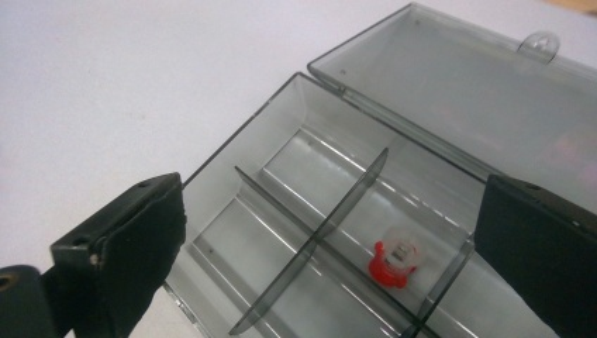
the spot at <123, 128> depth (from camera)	9.1 inches
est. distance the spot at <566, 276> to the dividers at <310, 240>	3.8 inches
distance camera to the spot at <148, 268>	2.7 inches
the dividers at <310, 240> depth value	5.8 inches
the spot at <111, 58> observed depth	10.5 inches
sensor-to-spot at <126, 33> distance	10.9 inches
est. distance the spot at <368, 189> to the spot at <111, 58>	9.7 inches
